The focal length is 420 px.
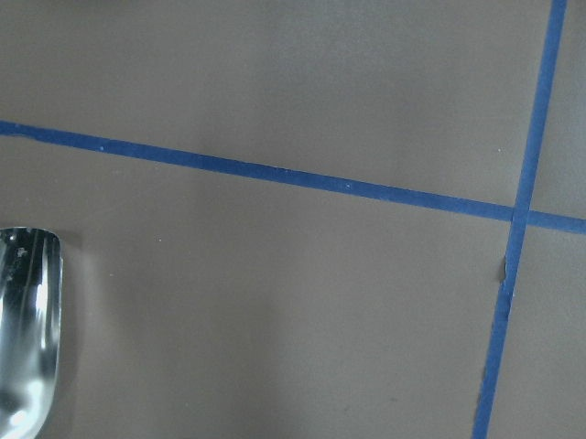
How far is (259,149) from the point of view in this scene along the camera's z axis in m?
0.289

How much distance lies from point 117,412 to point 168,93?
22.3cm

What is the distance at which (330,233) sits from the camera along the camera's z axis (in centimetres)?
29.0

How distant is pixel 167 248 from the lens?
0.291 metres

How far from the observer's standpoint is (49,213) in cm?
29.1

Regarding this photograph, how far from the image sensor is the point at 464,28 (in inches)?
11.28

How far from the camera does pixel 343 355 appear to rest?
0.954ft

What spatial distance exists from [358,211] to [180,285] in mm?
132

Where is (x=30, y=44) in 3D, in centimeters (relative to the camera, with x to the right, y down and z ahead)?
(-18.1, -12.0, 28.9)

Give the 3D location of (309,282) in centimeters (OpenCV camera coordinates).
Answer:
(1.0, 4.4, 29.0)

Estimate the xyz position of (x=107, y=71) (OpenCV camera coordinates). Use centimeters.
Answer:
(-12.8, -10.0, 28.9)

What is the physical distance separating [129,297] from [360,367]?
166mm

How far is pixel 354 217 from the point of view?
28.9 centimetres

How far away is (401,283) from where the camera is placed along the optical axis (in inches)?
11.40

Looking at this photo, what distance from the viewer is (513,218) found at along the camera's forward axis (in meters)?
0.288

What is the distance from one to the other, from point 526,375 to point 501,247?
0.090m

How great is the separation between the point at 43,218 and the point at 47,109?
7.5cm

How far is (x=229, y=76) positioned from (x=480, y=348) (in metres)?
0.253
